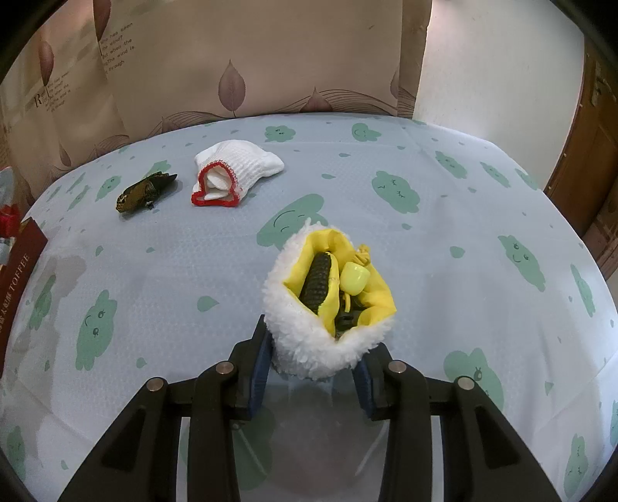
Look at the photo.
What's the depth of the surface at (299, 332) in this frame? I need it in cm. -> Approximately 8.7 cm.
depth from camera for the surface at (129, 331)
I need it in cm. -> Approximately 12.0 cm.
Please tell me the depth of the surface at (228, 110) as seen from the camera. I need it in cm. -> Approximately 34.4 cm.
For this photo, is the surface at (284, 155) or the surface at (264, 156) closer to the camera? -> The surface at (264, 156).
